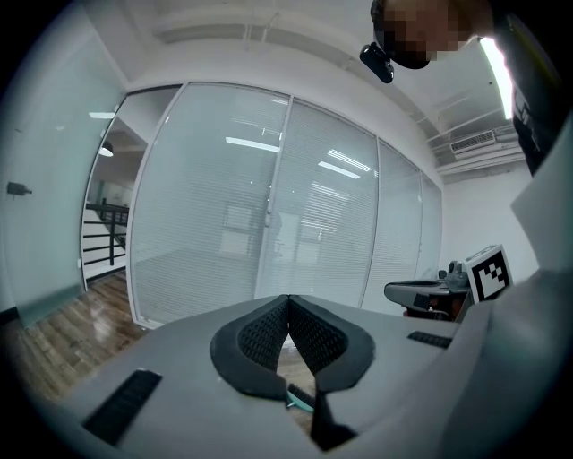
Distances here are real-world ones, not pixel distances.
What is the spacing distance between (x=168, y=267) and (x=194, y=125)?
3.954 feet

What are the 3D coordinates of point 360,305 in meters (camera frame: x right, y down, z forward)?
(0.821, 0.864, 1.307)

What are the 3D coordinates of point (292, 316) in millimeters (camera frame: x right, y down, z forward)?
(4, 71, 98)

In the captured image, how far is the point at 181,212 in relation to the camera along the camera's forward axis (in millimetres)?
860

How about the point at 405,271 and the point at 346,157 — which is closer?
the point at 346,157

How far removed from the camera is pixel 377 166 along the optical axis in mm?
1349

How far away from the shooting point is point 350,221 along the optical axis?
1236 mm

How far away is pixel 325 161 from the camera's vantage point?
1159 millimetres

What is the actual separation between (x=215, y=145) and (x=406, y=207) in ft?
7.716

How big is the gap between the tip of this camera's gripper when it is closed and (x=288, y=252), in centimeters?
98.0

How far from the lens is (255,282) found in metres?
1.022

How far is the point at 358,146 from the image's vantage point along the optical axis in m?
1.274

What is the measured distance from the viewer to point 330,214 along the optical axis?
1175 mm

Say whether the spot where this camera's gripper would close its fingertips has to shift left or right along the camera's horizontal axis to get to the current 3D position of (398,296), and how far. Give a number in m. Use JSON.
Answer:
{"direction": "right", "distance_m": 0.166}

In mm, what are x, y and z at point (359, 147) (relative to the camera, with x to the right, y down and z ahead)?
(803, -919, 1278)

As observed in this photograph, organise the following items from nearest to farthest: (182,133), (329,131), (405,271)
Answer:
(182,133) < (329,131) < (405,271)

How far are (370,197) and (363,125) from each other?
3.204 feet

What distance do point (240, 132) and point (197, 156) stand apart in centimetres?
40.5

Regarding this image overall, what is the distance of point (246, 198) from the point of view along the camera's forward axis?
0.990 m

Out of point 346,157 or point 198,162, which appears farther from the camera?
point 346,157

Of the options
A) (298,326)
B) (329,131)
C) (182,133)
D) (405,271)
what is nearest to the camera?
(298,326)

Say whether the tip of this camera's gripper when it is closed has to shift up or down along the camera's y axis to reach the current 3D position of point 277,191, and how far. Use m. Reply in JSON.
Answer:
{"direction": "up", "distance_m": 0.355}

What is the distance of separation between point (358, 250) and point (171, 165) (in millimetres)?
1853

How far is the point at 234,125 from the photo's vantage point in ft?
3.086

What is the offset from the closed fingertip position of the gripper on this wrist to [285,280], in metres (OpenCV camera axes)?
(-0.031, 0.369, 0.967)

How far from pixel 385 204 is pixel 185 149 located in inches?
81.70

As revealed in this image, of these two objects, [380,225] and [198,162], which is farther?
[380,225]
